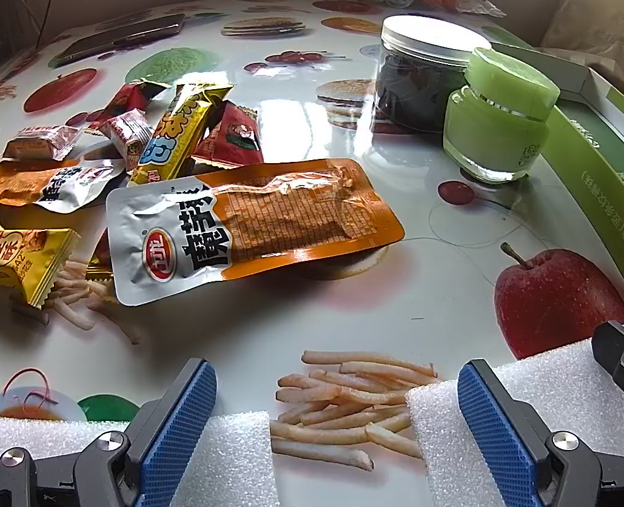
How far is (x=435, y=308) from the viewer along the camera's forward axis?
141 mm

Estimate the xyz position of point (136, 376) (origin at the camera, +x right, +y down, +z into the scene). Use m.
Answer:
(-0.064, 0.044, 0.120)

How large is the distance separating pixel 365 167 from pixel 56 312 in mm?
168

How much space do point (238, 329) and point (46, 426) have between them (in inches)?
3.37

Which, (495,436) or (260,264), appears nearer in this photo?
(495,436)

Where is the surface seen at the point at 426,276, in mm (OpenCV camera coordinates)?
(47, 9, 150)

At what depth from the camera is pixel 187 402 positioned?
9.1 cm

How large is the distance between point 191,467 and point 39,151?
222 millimetres

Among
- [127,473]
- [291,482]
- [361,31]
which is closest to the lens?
[127,473]

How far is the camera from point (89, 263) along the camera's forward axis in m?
0.138

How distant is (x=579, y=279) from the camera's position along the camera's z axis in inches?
5.90

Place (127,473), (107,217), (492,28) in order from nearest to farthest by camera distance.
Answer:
(127,473) → (107,217) → (492,28)

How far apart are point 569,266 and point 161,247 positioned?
0.186 meters

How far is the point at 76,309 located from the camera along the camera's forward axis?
136 millimetres

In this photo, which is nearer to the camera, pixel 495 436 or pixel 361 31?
pixel 495 436

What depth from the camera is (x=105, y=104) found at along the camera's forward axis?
248 millimetres

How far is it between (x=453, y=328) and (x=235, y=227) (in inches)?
3.67

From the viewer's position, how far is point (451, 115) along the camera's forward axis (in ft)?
0.611

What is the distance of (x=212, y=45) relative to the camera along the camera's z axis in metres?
0.318

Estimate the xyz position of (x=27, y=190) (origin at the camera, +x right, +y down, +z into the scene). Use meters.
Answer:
(-0.167, -0.038, 0.170)

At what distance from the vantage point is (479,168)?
0.183m

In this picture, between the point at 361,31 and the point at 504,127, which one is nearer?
the point at 504,127

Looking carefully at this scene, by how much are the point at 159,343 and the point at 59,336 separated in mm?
49
